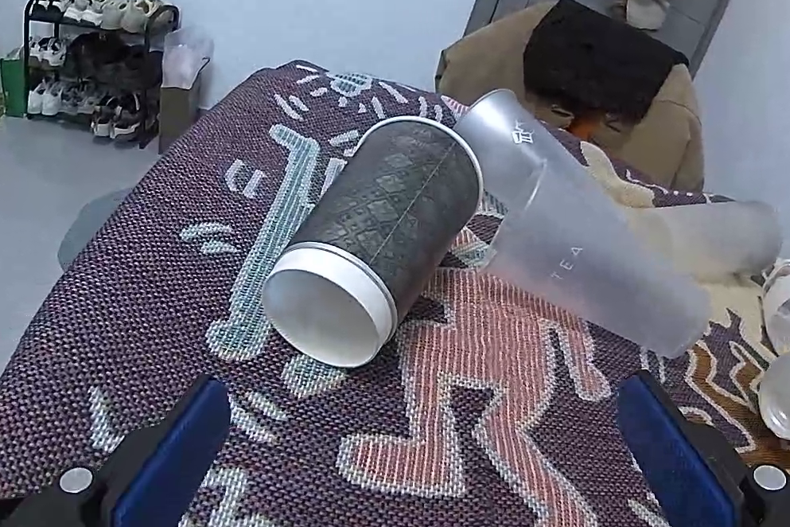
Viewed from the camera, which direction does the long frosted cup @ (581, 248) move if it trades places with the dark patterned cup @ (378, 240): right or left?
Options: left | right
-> left
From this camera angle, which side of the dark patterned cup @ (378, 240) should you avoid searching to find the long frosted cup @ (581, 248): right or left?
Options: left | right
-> left
